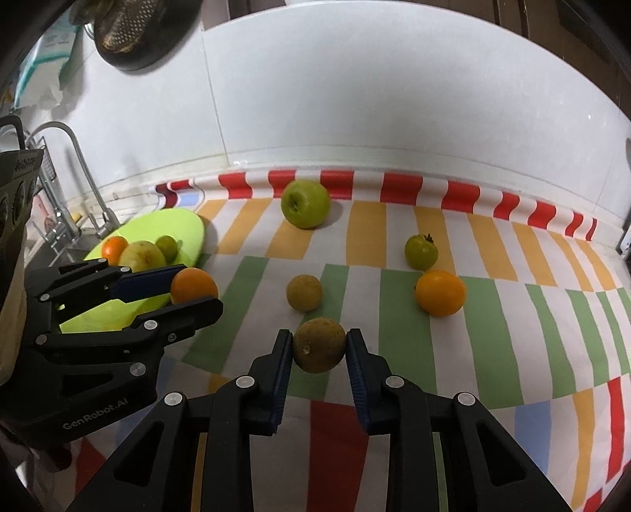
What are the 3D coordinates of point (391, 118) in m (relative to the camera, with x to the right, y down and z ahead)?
(0.079, -0.166, 0.219)

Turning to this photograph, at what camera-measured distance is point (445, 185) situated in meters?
0.232

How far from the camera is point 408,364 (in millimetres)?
140

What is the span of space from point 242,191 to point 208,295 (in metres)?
0.212

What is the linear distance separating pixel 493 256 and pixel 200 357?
0.901ft

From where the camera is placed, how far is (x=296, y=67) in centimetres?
19.3

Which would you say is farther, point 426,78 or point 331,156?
point 331,156

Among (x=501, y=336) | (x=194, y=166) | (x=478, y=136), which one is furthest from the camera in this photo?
(x=194, y=166)

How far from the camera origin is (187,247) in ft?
0.719

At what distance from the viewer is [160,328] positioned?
3.84 inches

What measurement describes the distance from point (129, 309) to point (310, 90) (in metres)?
0.291

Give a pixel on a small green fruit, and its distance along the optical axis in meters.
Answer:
(421, 252), 0.182 meters

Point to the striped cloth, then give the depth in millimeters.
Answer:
(493, 315), 154 millimeters

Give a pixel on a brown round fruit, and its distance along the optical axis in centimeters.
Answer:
(319, 345), 10.6 centimeters

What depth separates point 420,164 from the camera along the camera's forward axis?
244mm

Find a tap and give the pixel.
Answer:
(83, 163)

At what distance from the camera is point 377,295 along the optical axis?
0.593 ft

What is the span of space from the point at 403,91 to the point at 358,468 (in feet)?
1.039

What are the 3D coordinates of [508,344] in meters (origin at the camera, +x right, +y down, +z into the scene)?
(0.142, 0.055, 0.135)

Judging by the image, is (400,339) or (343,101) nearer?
(400,339)

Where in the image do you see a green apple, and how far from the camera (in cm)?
[305,204], 21.8 cm

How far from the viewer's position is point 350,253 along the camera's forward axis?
215 millimetres
